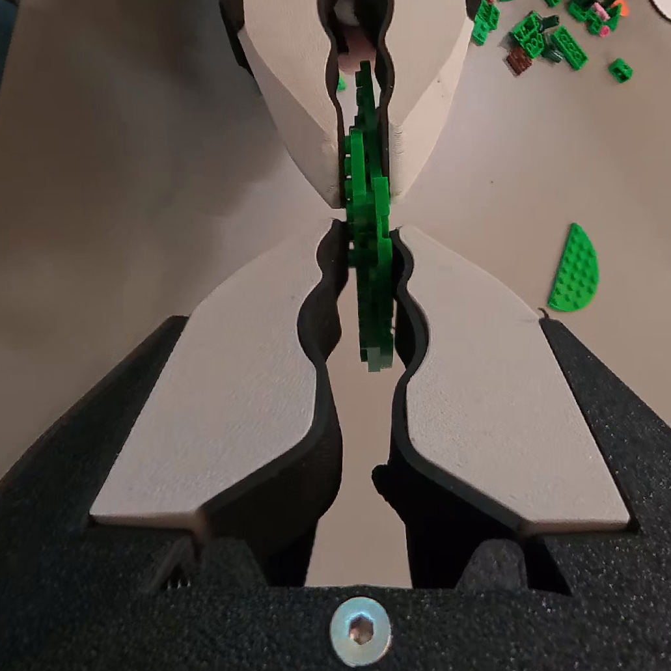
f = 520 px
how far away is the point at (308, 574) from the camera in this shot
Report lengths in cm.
24.3
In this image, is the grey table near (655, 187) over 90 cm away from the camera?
nope
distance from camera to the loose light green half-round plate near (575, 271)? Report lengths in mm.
326
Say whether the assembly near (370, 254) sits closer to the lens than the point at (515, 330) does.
nope
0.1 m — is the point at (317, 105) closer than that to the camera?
nope
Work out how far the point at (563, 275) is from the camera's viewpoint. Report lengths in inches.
12.6
